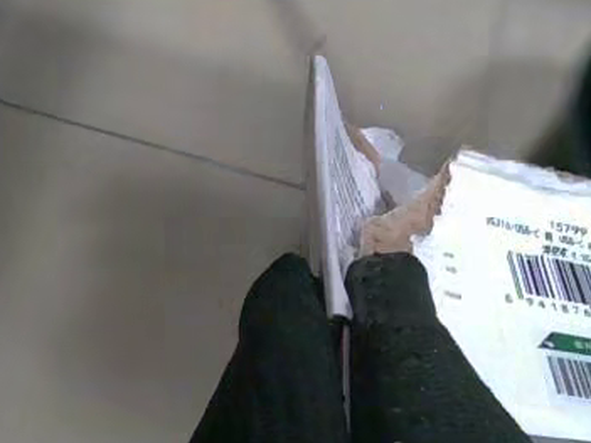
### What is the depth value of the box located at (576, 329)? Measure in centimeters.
13.3

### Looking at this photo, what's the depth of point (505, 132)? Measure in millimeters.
748

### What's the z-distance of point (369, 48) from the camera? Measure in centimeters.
74.9

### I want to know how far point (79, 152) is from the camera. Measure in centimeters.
65.4

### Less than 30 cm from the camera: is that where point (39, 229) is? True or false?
false

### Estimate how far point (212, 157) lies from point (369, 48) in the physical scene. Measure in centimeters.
21.8

